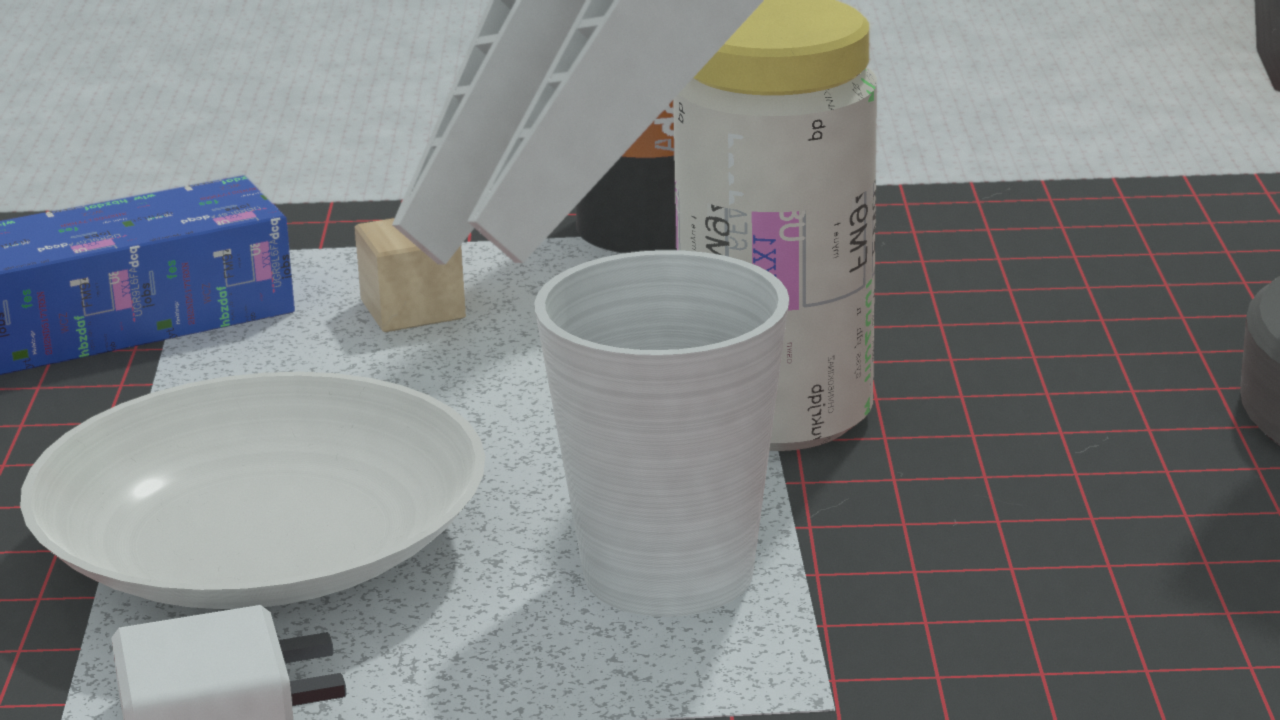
estimated depth of the bowl at (x=253, y=487) - 81.0 centimeters.
nearer to lens (the cup at (x=664, y=420) / the cube at (x=406, y=280)) - The cup.
far object point (x=164, y=290) vs the jar at (x=792, y=195) - Point (x=164, y=290).
measured distance the cube at (x=406, y=280) to the jar at (x=792, y=195) - 18.5 centimeters.
greater camera distance (point (x=780, y=6), point (x=261, y=636)) - Point (x=780, y=6).
3D distance between the bowl at (x=253, y=487) and the cup at (x=664, y=420) - 16.9 centimeters.
range point (x=261, y=636) to point (x=281, y=559) - 7.7 centimeters.
